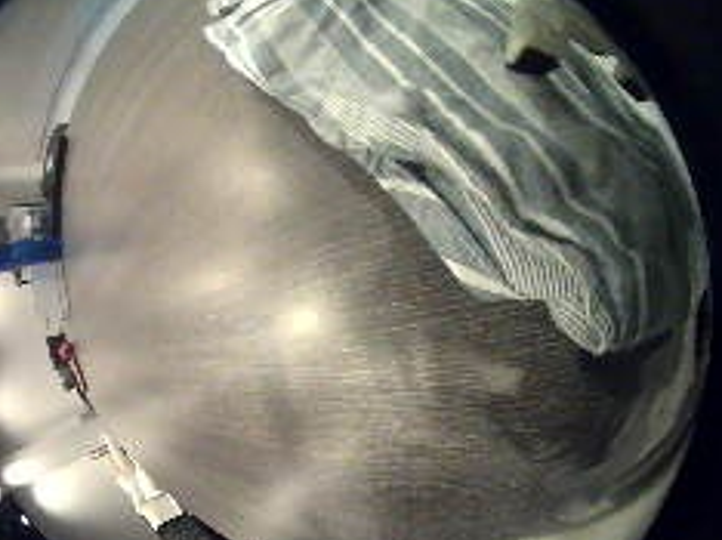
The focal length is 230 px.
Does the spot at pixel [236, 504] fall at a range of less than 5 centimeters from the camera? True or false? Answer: false
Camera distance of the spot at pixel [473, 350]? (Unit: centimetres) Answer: It's 7.4 centimeters away.
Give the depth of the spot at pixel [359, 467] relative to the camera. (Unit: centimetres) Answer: About 8.7 centimeters from the camera.
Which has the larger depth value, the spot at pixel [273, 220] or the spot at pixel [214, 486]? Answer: The spot at pixel [214, 486] is deeper.
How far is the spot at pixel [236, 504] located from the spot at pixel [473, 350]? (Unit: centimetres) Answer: I get 24.0 centimeters.
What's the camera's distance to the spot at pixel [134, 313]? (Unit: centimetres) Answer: That's 13.7 centimeters.
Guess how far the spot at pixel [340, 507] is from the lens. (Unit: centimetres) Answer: Looks like 9.1 centimeters.
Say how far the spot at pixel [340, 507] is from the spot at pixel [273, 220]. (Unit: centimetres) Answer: It comes to 16.1 centimeters.
